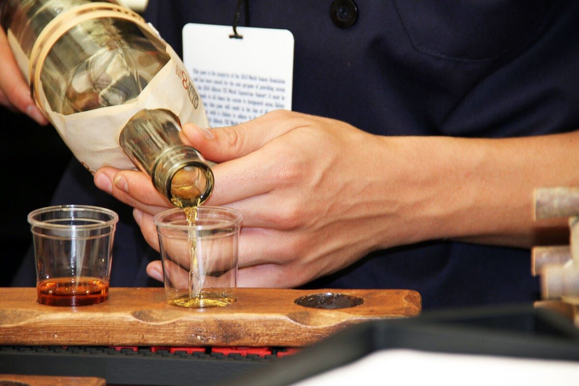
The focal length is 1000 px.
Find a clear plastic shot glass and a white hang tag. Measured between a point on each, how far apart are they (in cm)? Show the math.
Clear plastic shot glass: at (199, 255), depth ≈ 49.1 cm
White hang tag: at (240, 70), depth ≈ 63.7 cm
Gap in the image plane ≈ 10.8 cm
Depth gap = 63.7 - 49.1 = 14.6 cm
Total distance = √(gap in the image plane² + depth gap²) = √(10.8² + 14.6²) = 18.2 cm
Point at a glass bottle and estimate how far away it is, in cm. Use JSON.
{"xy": [167, 157], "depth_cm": 48.2}
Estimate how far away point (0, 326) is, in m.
0.48
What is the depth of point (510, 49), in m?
0.61
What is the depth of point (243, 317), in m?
0.47
